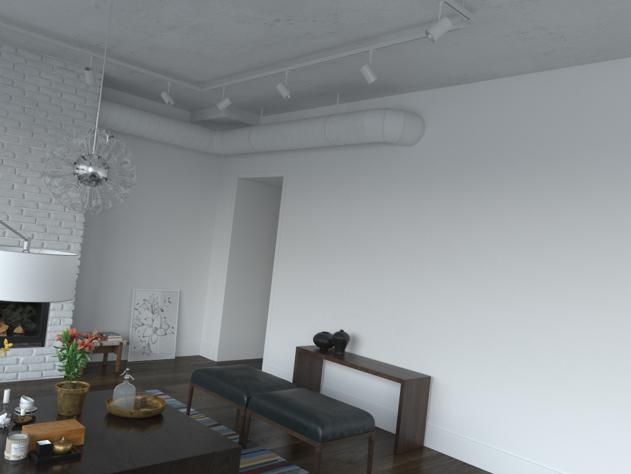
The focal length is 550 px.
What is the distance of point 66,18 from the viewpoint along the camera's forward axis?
4378 millimetres

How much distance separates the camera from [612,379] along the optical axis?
3.80m

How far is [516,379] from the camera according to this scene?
428cm

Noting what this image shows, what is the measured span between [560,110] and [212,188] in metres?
4.64

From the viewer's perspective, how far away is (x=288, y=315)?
20.6 feet

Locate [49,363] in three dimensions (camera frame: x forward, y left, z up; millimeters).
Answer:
(5574, 2712, -1292)

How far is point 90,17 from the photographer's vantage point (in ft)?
14.1

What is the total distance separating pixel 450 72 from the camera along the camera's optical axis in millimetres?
4630

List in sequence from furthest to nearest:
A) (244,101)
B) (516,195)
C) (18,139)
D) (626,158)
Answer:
(244,101) → (18,139) → (516,195) → (626,158)

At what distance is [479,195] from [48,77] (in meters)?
4.29

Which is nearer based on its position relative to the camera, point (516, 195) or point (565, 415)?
point (565, 415)

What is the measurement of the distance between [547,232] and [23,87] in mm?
4921

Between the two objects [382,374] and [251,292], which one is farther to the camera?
[251,292]

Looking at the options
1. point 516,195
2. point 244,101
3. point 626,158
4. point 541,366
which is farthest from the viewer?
point 244,101

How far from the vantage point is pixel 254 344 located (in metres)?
7.64

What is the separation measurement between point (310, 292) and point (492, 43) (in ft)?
10.5

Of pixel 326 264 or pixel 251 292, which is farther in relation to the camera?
pixel 251 292

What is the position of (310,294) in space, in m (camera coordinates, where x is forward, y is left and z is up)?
(6.04, 0.05, -0.63)

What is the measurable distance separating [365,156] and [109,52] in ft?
8.72

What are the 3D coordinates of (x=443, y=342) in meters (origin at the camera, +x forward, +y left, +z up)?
(4.79, -1.12, -0.92)

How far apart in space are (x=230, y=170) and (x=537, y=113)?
4.21 m

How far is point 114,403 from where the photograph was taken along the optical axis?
356 centimetres

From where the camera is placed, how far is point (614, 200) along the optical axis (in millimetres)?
3901
